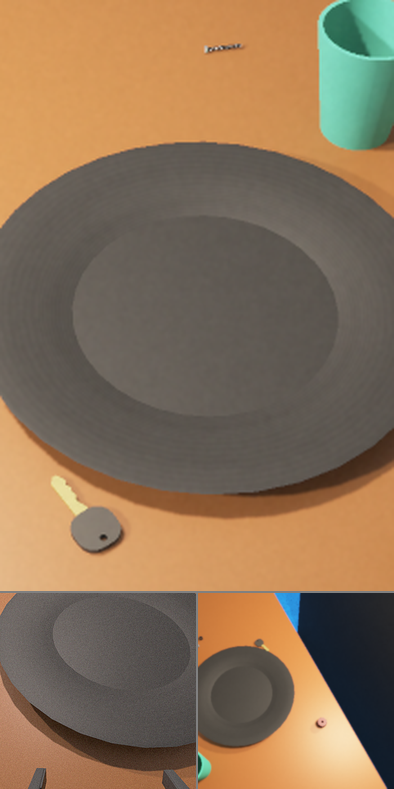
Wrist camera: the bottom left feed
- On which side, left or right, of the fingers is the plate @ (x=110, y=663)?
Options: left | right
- right
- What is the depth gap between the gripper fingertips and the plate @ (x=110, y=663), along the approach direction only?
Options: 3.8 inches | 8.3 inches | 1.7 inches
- 3.8 inches
